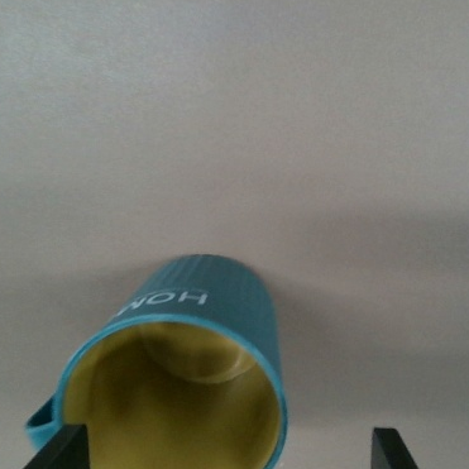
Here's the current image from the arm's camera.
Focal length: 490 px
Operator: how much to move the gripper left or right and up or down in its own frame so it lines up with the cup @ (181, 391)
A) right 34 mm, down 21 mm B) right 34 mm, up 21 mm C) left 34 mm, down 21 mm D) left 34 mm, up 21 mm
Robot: C)
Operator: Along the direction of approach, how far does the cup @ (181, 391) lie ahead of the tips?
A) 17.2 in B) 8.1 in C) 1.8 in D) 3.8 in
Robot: D)
